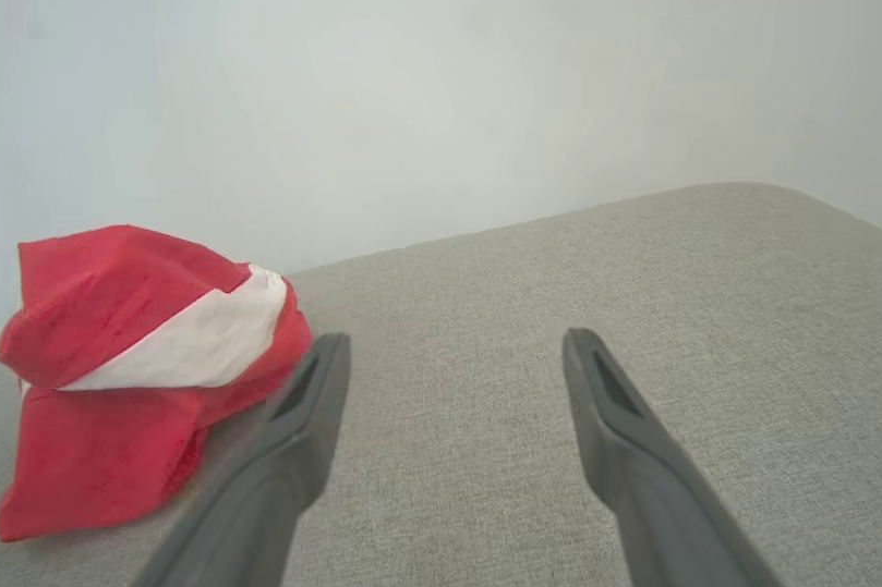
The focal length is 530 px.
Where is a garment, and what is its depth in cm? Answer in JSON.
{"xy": [153, 342], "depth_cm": 21.3}
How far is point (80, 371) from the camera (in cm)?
20.0
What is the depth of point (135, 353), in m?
0.209
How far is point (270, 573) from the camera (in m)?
0.073
